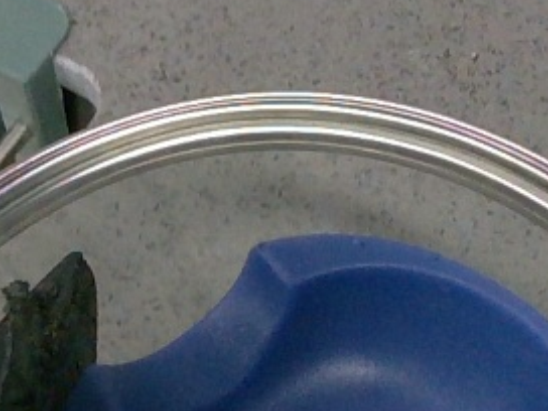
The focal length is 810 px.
(1) Which is closest to the camera between the surface at (418, 156) and the surface at (268, 339)?
Solution: the surface at (268, 339)
(2) What distance is the surface at (418, 222) from the camera at?
Solution: 238 millimetres
(3) How far off is the surface at (77, 363) from whoever took this picture?
Solution: 92 millimetres
(4) Looking at this photo, what's the depth of the surface at (117, 127)?
Solution: 142 millimetres
(5) Determine whether the surface at (426, 226) is positioned at a distance of less than 500 millimetres from the camera.
Solution: yes
(6) From the camera, how far is the surface at (450, 268)?
Solution: 87 millimetres
(7) how far is the surface at (268, 339) from the surface at (117, 127) in real life
Solution: 67 millimetres
